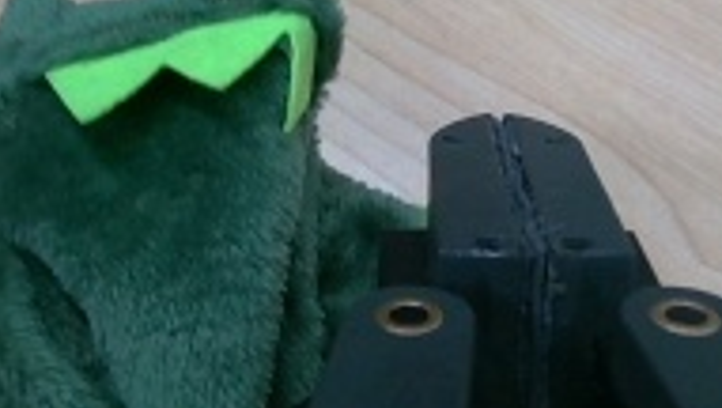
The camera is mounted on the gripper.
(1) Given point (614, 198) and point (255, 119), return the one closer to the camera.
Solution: point (255, 119)
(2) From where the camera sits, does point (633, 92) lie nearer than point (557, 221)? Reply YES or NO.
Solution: NO
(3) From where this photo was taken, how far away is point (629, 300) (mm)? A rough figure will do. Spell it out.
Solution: seventy-four millimetres
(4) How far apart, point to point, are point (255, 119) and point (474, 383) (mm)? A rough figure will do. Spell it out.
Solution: fifty-two millimetres
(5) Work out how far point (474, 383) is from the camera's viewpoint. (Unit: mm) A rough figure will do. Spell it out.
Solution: sixty-five millimetres
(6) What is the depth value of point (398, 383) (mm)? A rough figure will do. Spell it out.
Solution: sixty-three millimetres
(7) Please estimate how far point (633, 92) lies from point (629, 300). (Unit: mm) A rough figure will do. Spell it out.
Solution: one hundred thirty-nine millimetres
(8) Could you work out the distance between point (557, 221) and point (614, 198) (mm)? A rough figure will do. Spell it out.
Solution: one hundred twelve millimetres
